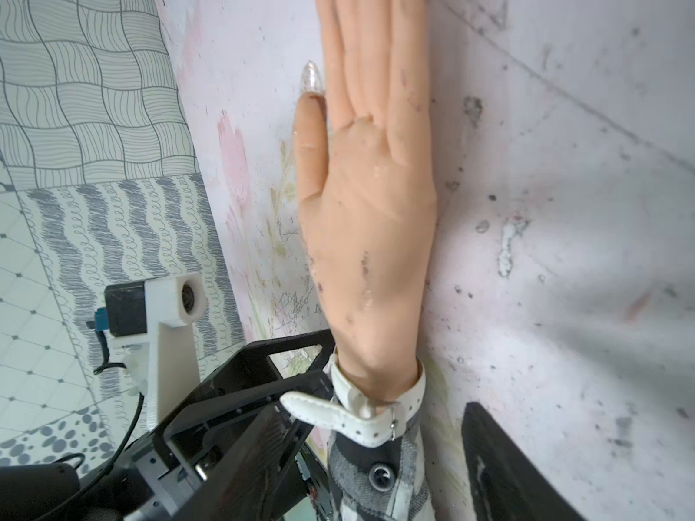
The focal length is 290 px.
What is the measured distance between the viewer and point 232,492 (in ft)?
0.22

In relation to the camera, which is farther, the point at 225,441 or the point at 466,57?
the point at 225,441

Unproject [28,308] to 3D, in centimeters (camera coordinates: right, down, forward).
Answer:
(-50.6, 7.2, 50.4)

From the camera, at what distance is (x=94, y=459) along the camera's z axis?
22.53 inches

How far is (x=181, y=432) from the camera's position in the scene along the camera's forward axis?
15.2 centimetres

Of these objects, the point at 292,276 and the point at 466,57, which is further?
the point at 292,276

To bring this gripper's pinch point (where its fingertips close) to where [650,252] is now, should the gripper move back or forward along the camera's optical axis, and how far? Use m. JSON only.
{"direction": "back", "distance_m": 0.024}

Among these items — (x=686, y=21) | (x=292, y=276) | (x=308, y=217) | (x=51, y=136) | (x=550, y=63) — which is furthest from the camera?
(x=51, y=136)

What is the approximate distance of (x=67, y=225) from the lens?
20.45 inches

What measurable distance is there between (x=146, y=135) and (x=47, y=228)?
8.28 inches

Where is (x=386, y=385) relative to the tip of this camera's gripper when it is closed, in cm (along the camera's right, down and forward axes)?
(1.2, 0.7, 4.4)

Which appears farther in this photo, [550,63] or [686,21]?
[550,63]

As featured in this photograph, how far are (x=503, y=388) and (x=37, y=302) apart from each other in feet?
2.25

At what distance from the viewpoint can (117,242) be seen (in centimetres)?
55.6

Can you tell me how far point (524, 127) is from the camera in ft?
0.29

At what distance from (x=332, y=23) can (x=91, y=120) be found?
603mm

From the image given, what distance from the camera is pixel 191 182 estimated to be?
0.61m

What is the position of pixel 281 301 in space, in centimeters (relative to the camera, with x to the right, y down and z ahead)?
(-7.8, 4.6, 36.2)

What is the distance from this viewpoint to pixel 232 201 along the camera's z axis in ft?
1.42

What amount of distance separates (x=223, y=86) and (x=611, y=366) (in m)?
0.39

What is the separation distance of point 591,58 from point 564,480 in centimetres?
13.7

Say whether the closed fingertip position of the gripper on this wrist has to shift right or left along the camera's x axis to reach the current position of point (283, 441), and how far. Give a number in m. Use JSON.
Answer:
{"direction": "left", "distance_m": 0.041}

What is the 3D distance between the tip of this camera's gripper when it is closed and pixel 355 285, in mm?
51

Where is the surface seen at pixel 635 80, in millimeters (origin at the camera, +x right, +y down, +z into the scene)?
(71, -41, 66)

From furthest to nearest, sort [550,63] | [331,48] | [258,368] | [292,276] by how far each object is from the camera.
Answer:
1. [292,276]
2. [258,368]
3. [331,48]
4. [550,63]

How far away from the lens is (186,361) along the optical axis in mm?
204

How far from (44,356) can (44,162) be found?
0.29m
